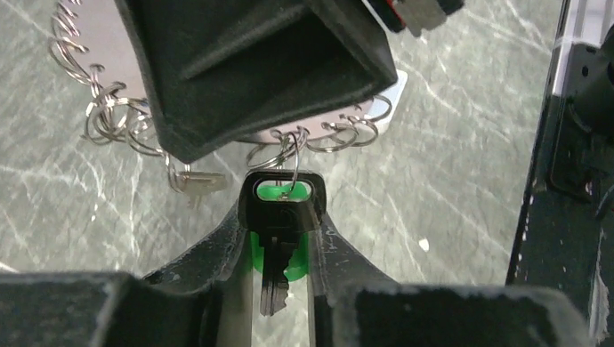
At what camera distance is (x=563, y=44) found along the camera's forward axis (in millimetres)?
447

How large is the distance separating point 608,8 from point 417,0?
573 millimetres

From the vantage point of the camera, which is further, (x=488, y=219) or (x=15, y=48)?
(x=15, y=48)

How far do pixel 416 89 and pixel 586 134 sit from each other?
0.172m

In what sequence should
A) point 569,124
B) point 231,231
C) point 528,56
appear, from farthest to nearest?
point 528,56 → point 569,124 → point 231,231

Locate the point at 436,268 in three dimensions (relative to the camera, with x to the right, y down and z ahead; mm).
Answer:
(112, 82, 337)

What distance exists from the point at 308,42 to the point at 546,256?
1.128ft

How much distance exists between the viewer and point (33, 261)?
0.339 meters

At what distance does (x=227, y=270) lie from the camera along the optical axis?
3.18 inches

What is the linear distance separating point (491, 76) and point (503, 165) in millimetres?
113

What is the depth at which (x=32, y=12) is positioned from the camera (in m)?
0.477

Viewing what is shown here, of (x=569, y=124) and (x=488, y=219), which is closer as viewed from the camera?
(x=488, y=219)

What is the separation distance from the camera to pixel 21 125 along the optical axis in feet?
1.317

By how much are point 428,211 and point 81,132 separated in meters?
0.361

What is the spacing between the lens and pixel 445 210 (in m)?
0.360

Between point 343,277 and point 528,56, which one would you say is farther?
point 528,56

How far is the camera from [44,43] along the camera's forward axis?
1.489 feet

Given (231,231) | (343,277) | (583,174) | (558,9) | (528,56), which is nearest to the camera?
(343,277)

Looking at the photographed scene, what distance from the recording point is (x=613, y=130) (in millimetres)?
366

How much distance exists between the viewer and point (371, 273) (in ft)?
0.260

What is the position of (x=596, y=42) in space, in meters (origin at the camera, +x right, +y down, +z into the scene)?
(0.344, -0.156, 0.450)

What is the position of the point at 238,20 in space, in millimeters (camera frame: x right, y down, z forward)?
(-15, -34, 83)

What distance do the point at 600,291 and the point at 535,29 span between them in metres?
0.307
